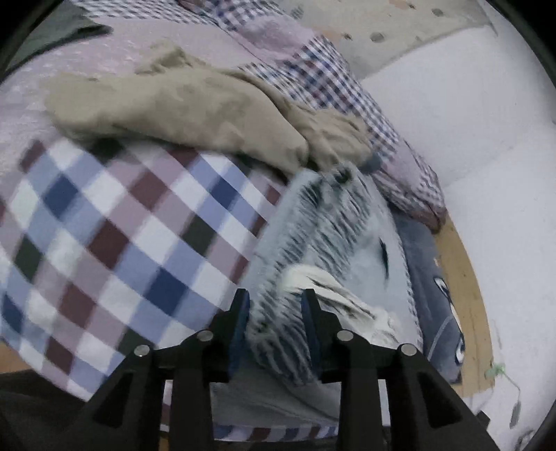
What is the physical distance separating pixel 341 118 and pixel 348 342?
37.5cm

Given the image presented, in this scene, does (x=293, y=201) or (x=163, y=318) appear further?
(x=293, y=201)

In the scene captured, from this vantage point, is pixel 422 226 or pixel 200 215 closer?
pixel 200 215

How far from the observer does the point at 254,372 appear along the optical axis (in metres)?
0.12

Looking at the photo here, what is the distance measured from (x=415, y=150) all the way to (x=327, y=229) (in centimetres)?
144.7

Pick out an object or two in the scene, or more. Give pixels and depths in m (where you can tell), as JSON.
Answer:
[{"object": "crumpled beige garment", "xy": [181, 104], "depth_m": 0.136}, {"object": "bunched elastic waistband", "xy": [313, 222], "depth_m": 0.195}, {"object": "small-check quilt", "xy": [348, 90], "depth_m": 0.681}, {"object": "white wall", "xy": [487, 139]}, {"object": "checked bed sheet", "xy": [104, 226], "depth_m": 0.103}, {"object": "dark blue garment", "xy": [438, 295], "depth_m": 0.729}]

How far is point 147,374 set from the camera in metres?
0.05

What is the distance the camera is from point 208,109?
0.16m

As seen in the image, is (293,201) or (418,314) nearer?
(293,201)

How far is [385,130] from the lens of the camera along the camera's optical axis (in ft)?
2.66

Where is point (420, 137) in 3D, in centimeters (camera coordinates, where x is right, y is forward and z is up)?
(102.7, 111.0, 72.3)

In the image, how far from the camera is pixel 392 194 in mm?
994

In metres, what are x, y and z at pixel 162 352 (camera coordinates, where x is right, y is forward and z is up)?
(-0.045, 0.069, -0.045)

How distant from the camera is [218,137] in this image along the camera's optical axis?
0.579ft

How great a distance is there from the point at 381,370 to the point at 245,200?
173 millimetres

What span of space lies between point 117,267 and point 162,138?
0.10 m

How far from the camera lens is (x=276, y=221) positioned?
0.618 ft

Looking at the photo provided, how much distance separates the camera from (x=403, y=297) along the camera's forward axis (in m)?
0.67
